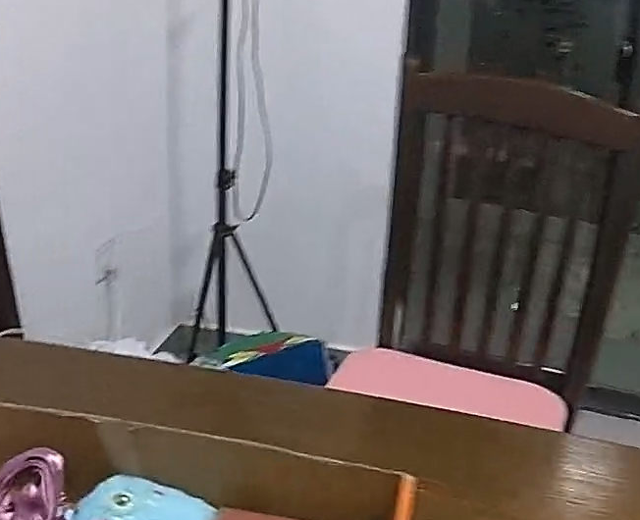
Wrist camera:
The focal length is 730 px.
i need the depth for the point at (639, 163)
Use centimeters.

approx. 101.0cm

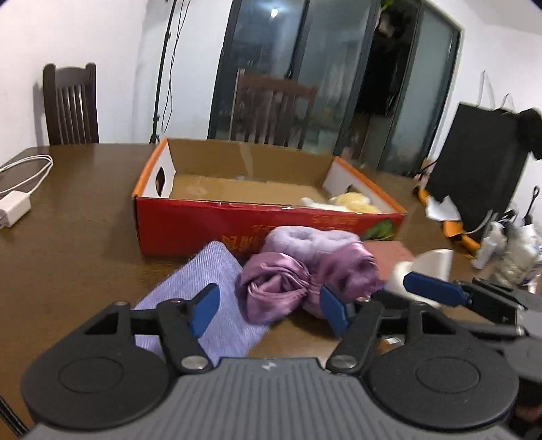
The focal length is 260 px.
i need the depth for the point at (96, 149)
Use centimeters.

approx. 48.7cm

